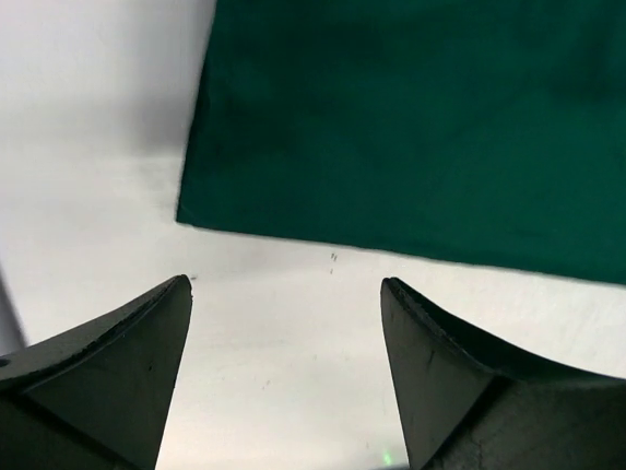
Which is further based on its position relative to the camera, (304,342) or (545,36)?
(304,342)

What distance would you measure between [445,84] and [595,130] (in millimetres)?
107

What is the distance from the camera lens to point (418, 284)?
28.3cm

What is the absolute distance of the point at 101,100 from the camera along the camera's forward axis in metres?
0.187

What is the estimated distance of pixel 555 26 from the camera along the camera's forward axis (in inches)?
8.41

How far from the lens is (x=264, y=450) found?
1.095ft

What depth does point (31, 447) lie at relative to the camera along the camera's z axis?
0.201 ft

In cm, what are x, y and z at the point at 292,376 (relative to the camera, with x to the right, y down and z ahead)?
(-1.5, 9.9, 29.9)

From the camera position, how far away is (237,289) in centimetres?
25.3

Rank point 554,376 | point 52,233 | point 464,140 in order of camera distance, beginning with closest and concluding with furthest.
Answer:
point 554,376 → point 52,233 → point 464,140

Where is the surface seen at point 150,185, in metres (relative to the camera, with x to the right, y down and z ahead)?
(-0.081, -0.025, 0.211)

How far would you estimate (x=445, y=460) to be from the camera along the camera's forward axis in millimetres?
84

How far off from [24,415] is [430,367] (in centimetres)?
7.5

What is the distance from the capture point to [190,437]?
1.010 feet

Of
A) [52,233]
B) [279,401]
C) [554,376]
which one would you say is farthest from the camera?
[279,401]

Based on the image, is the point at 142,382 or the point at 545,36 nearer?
the point at 142,382

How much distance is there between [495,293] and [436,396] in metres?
0.236

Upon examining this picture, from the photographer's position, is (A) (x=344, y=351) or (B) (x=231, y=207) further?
(A) (x=344, y=351)

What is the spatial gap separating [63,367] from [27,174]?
16.2 centimetres

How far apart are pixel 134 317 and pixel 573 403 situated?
3.55 inches

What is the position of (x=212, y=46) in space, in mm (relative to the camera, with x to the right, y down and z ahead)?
(-44, -82, 186)

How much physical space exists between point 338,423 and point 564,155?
24.7cm

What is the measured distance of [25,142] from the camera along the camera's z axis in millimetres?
189
